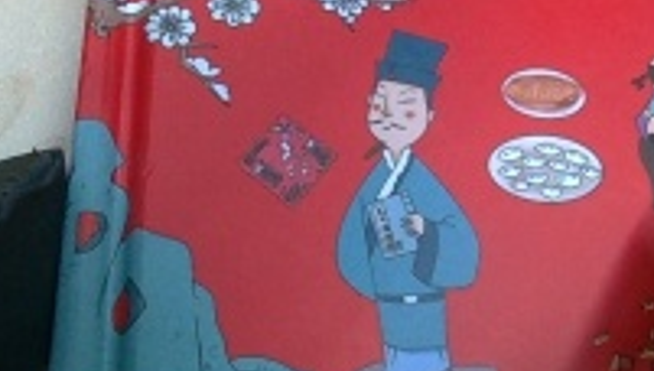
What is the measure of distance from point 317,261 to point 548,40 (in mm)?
48

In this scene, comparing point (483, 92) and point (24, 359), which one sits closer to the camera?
point (24, 359)

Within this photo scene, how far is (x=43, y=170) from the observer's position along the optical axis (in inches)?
3.20

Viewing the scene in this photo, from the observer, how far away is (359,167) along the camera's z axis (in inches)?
3.75

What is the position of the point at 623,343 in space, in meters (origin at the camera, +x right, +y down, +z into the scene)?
(0.038, 0.020, 0.091)

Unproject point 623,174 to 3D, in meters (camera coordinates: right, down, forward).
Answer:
(0.042, -0.002, 0.098)

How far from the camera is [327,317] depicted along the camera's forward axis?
0.294ft

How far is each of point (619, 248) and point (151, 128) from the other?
6.5 centimetres

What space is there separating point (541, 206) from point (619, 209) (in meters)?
0.011

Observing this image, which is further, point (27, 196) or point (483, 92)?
point (483, 92)

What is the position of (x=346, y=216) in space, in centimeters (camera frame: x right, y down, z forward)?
(0.3, 0.4, 9.3)

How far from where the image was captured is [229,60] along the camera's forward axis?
98 millimetres

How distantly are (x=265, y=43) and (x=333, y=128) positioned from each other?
0.016m

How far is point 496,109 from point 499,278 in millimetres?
24

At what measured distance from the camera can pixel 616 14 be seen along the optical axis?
4.23 inches

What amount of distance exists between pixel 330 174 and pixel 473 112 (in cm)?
2.3

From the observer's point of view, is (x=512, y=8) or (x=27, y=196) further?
(x=512, y=8)

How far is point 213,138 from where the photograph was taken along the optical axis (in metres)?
0.095

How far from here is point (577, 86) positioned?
0.102 meters

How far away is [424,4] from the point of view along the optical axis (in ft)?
0.339

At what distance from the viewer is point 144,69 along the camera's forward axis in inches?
3.77
